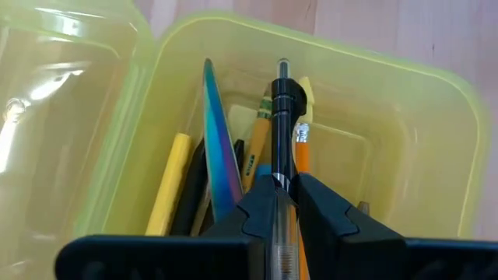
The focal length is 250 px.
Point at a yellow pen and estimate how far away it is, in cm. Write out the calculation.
Pixel: (169, 183)
Edges: (160, 182), (179, 188)
Size in pixels = √((179 - 160)² + (188 - 182)²) = 20 px
True size ≈ 1.0 cm
Distance from the camera = focal length · true size / size in pixels = 250 · 1.0 / 20 = 12.5 cm
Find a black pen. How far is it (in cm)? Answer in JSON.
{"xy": [280, 110], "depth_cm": 11.2}
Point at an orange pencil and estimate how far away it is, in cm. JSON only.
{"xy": [303, 152], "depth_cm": 13.1}
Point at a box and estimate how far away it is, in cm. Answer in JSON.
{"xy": [389, 74], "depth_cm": 14.5}
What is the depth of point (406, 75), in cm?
14.5
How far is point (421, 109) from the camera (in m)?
0.143
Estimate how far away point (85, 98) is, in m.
0.142
